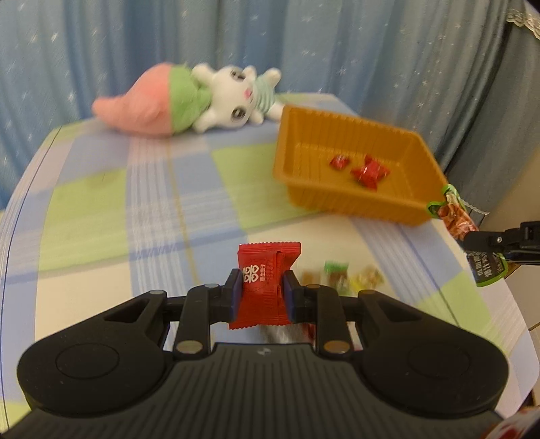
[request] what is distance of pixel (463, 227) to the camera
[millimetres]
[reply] 184
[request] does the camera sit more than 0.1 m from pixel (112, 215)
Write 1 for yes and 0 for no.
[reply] 1
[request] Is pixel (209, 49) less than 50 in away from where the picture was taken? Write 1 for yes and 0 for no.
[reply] 1
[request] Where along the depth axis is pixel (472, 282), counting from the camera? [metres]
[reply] 0.278
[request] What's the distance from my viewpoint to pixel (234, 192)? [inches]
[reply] 14.1
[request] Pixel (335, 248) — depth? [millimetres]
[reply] 311
